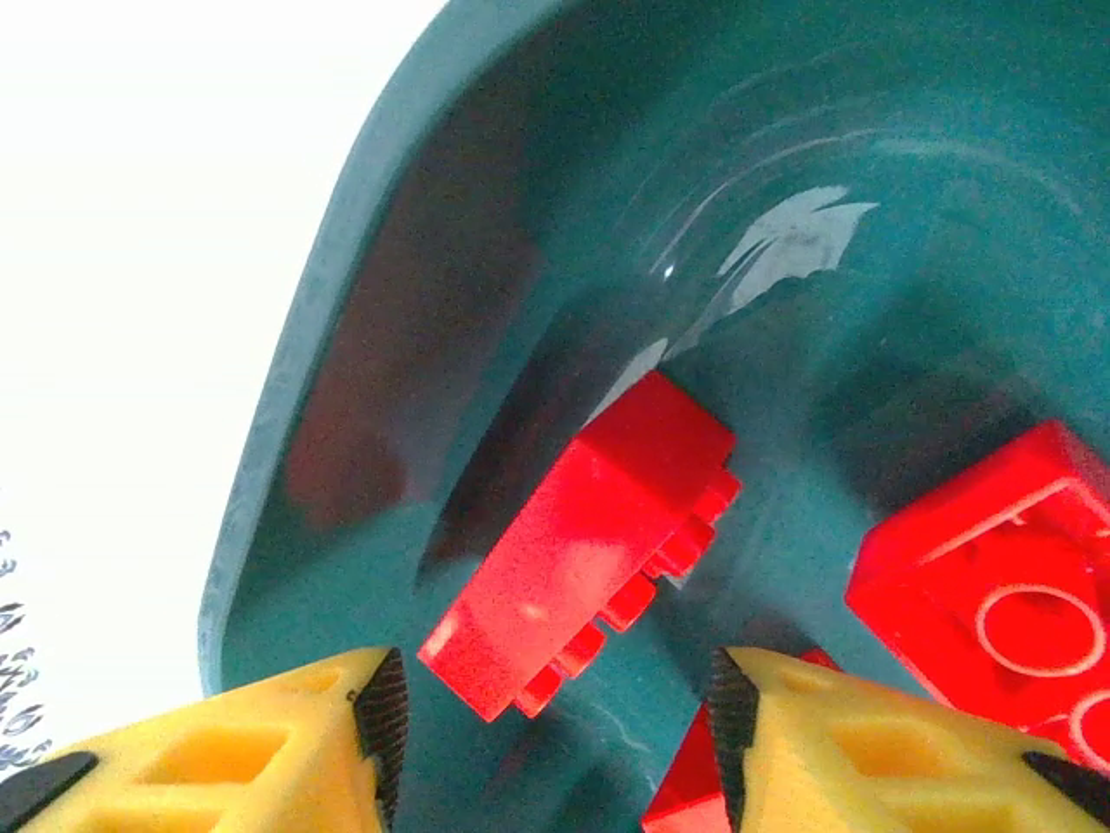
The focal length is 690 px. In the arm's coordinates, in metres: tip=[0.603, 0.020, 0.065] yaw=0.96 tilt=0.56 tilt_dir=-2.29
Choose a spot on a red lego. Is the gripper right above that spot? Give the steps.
Red lego: at (626, 504)
Where the gripper would land: (607, 625)
Offset right in the picture ≈ 0.003 m
Offset up in the picture ≈ 0.023 m
Picture right, in the arm's axes = (cos(yaw), sin(yaw)) = (cos(0.96), sin(0.96)) = (0.574, 0.819)
Picture up, in the arm's axes = (-sin(yaw), cos(yaw)) = (-0.819, 0.574)
Move = offset right × picture right + offset up × picture up = 0.003 × (0.574, 0.819) + 0.023 × (-0.819, 0.574) = (-0.017, 0.016) m
New position = tip + move = (0.603, 0.020) + (-0.017, 0.016) = (0.586, 0.036) m
Length of the move = √((-0.017)² + 0.016²) = 0.023 m
Lined up (within 0.02 m)? 0.023 ≥ 0.02, so no
